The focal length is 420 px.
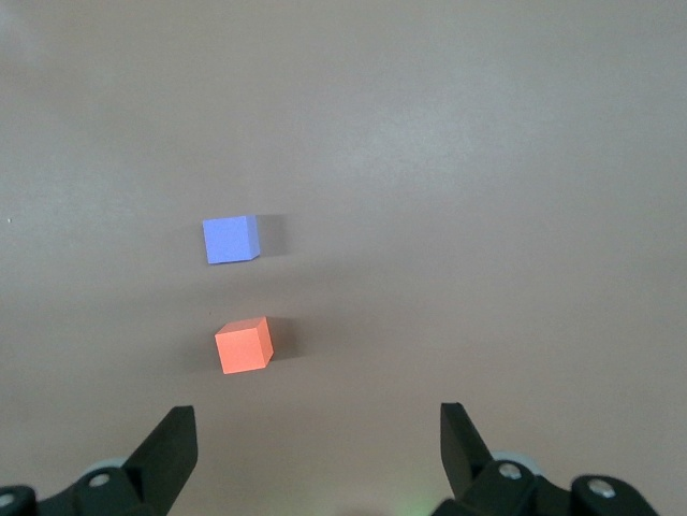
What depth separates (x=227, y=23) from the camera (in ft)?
1.922

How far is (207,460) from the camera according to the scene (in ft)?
2.257

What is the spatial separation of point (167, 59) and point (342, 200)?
0.324 metres

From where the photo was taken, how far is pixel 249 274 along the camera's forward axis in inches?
25.18

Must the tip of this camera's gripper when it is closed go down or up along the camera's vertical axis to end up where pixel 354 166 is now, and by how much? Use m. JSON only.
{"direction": "up", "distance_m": 0.197}

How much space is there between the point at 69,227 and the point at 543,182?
72.1 cm

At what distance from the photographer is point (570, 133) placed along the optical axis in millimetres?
596

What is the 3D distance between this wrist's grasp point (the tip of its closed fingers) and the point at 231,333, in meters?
0.456

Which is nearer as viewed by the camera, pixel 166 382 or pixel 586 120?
pixel 586 120

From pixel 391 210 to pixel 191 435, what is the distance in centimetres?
50.4

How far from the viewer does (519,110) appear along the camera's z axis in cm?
59.3

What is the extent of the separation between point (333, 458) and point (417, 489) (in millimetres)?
149

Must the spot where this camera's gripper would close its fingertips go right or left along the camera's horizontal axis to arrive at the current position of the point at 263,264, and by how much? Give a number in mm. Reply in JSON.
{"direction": "left", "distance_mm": 116}

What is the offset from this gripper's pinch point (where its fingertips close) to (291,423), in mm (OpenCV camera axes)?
(-78, 206, 510)

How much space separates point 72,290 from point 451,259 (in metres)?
0.593

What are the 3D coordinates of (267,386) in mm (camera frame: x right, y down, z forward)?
(-126, 203, 666)

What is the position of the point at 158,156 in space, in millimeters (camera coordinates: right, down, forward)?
(-280, -154, 616)

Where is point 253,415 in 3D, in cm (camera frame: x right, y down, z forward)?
(-15.0, 25.3, 67.4)

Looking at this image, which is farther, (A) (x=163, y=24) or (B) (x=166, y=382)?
(B) (x=166, y=382)

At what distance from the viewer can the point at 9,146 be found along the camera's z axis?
619mm

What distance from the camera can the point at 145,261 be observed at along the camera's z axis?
0.640m

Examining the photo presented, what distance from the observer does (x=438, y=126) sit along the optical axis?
1.966ft

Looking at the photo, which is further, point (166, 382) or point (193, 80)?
point (166, 382)

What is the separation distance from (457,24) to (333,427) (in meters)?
0.635

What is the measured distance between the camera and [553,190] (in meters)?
0.608
